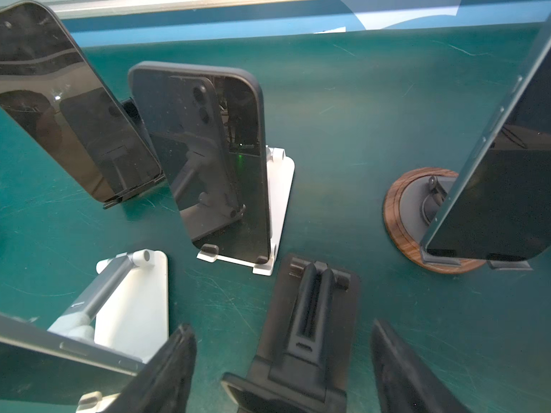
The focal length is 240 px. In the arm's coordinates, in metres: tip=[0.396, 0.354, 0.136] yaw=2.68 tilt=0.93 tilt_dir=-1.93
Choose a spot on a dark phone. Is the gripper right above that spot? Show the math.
Dark phone: at (15, 49)
Where the gripper would land: (285, 332)
Offset right in the picture ≈ -0.181 m
Offset up in the picture ≈ 0.166 m
Picture right, in the arm's axes = (cos(yaw), sin(yaw)) = (cos(2.68), sin(2.68)) = (-0.895, 0.445)
Picture up, in the arm's axes = (-sin(yaw), cos(yaw)) = (-0.445, -0.895)
Move = offset right × picture right + offset up × picture up = -0.181 × (-0.895, 0.445) + 0.166 × (-0.445, -0.895) = (0.088, -0.229) m
Goal = tip + move = (0.396, 0.354) + (0.088, -0.229) = (0.484, 0.125) m
Length of the move = √(0.088² + (-0.229)²) = 0.245 m
Lined up (within 0.02 m)? 0.245 ≥ 0.02, so no
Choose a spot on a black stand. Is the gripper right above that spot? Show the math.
Black stand: at (291, 391)
Where the gripper would land: (285, 332)
Offset right in the picture ≈ 0.004 m
Offset up in the picture ≈ -0.022 m
Picture right, in the arm's axes = (cos(yaw), sin(yaw)) = (cos(2.68), sin(2.68)) = (-0.895, 0.445)
Picture up, in the arm's axes = (-sin(yaw), cos(yaw)) = (-0.445, -0.895)
Move = offset right × picture right + offset up × picture up = 0.004 × (-0.895, 0.445) + (-0.022) × (-0.445, -0.895) = (0.006, 0.021) m
Goal = tip + move = (0.396, 0.354) + (0.006, 0.021) = (0.402, 0.375) m
Length of the move = √(0.006² + 0.021²) = 0.022 m
Lined up (within 0.02 m)? 0.022 ≥ 0.02, so no
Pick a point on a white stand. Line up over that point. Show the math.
White stand: at (279, 164)
Where the gripper would land: (285, 332)
Offset right in the picture ≈ -0.008 m
Offset up in the picture ≈ 0.141 m
Picture right, in the arm's axes = (cos(yaw), sin(yaw)) = (cos(2.68), sin(2.68)) = (-0.895, 0.445)
Picture up, in the arm's axes = (-sin(yaw), cos(yaw)) = (-0.445, -0.895)
Move = offset right × picture right + offset up × picture up = -0.008 × (-0.895, 0.445) + 0.141 × (-0.445, -0.895) = (-0.056, -0.130) m
Goal = tip + move = (0.396, 0.354) + (-0.056, -0.130) = (0.340, 0.224) m
Length of the move = √((-0.056)² + (-0.130)²) = 0.142 m
Lined up to begin with (within 0.02 m)? 0.142 ≥ 0.02, so no
